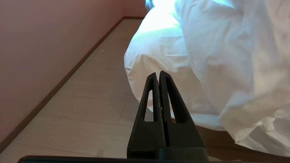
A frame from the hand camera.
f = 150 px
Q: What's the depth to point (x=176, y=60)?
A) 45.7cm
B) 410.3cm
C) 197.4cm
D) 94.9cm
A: A) 45.7cm
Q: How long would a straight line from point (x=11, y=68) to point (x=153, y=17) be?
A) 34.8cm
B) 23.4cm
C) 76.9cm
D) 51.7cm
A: C) 76.9cm
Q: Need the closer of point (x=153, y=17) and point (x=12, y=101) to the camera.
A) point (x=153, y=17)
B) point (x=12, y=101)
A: A) point (x=153, y=17)
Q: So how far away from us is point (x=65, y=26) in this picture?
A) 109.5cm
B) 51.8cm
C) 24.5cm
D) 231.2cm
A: A) 109.5cm
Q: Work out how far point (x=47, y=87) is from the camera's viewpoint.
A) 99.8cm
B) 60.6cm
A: A) 99.8cm
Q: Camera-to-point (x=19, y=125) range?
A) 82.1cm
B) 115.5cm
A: A) 82.1cm
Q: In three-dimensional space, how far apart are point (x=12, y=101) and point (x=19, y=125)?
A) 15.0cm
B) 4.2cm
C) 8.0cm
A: A) 15.0cm
